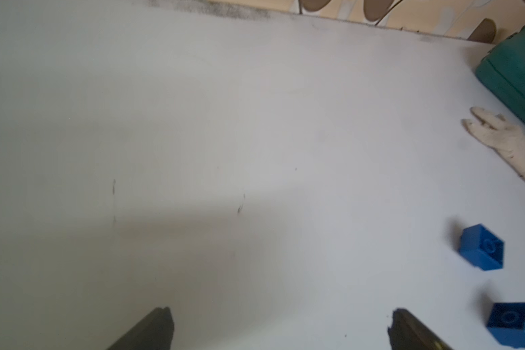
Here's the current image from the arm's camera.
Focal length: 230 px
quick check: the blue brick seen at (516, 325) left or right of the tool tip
right
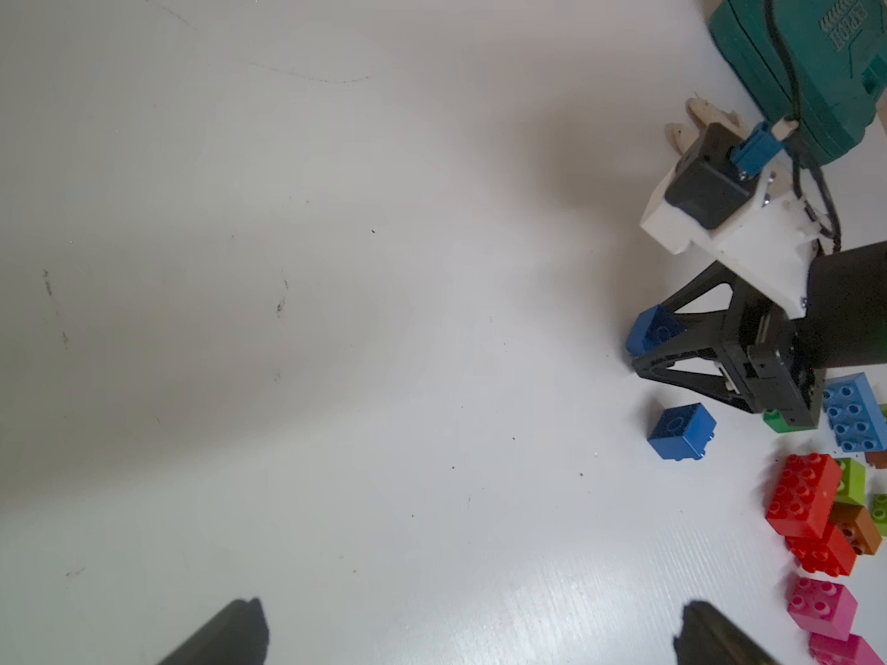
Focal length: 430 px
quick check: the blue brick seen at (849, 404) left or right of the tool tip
right
